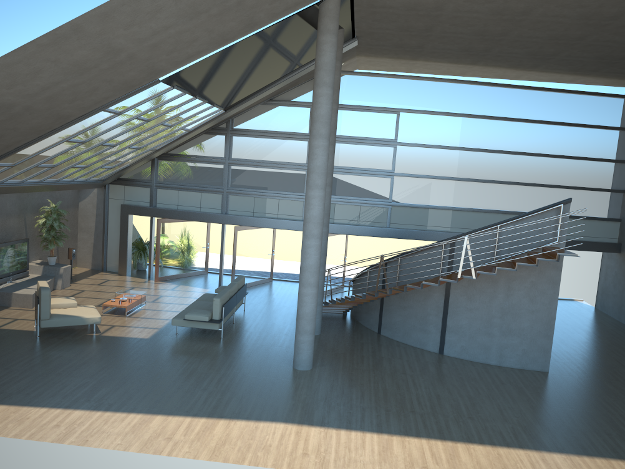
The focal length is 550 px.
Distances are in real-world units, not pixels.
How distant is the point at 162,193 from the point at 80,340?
696 centimetres

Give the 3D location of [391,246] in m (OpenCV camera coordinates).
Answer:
(4.27, 0.66, 29.94)

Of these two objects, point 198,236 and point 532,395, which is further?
point 198,236

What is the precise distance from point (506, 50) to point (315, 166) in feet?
22.6

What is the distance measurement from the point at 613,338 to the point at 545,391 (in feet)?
17.9

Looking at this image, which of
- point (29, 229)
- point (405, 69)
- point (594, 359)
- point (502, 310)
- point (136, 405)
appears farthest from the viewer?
point (405, 69)

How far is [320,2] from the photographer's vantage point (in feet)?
32.2

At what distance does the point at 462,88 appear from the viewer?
637 inches

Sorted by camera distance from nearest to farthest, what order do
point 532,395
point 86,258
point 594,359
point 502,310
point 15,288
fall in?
point 532,395 < point 502,310 < point 594,359 < point 15,288 < point 86,258

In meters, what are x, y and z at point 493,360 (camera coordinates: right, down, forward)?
(3.83, 2.66, 11.69)

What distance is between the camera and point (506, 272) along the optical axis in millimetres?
11456

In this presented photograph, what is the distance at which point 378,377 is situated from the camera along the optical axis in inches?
413

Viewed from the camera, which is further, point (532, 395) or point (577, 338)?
point (577, 338)

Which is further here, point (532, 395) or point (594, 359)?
point (594, 359)

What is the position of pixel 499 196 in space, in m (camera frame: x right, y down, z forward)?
(5.62, -1.15, 16.65)

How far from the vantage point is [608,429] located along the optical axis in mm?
8970

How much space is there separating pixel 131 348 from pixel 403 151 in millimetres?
9459

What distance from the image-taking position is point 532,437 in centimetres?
848

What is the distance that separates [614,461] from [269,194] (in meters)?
11.3

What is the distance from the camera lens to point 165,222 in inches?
676

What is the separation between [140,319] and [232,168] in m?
5.69

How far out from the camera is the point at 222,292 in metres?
12.5

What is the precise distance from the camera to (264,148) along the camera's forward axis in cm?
1655
